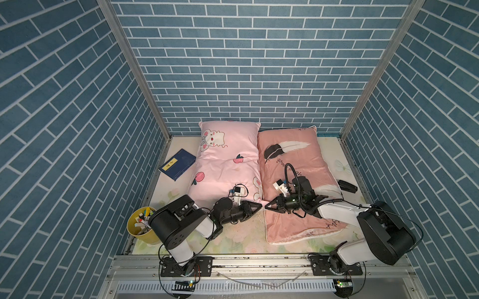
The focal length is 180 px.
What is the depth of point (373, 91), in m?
0.98
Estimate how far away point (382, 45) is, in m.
0.84
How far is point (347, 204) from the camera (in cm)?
56.5
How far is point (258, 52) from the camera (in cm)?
85.8
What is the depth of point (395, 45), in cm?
81.9
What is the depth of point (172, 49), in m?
0.84
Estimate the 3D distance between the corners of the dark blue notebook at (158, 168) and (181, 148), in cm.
17.5
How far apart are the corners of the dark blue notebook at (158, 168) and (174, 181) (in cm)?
13.4
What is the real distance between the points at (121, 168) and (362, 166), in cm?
126.1
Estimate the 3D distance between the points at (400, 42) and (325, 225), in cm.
88.0
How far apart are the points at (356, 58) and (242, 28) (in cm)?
56.0
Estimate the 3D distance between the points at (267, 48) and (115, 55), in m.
0.66
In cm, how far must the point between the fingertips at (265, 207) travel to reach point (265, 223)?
9.1
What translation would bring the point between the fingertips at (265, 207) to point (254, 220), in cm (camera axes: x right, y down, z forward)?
-4.7, 7.9, 5.1
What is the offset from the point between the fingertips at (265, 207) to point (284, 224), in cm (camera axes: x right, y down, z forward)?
9.1, 8.6, 1.7
